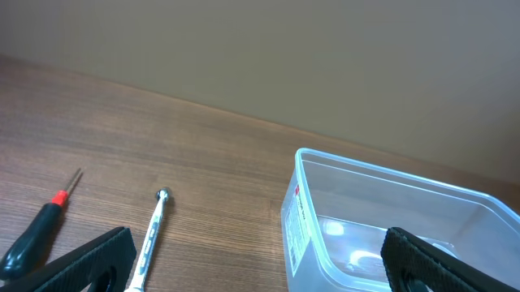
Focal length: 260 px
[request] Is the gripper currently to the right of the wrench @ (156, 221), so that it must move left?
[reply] yes
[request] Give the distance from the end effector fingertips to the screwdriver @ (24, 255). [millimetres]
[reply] roughly 234 mm
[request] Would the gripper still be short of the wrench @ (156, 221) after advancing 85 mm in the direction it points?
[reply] yes
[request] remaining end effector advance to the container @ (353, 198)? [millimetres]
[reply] roughly 233 mm
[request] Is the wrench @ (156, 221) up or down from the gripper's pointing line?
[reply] down
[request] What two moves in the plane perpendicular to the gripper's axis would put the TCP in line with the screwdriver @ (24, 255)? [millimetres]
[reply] left: 194 mm / down: 102 mm
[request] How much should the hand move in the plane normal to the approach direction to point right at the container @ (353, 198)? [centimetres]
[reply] right: 13.0 cm / down: 15.8 cm
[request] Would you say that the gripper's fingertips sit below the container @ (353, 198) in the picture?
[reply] yes
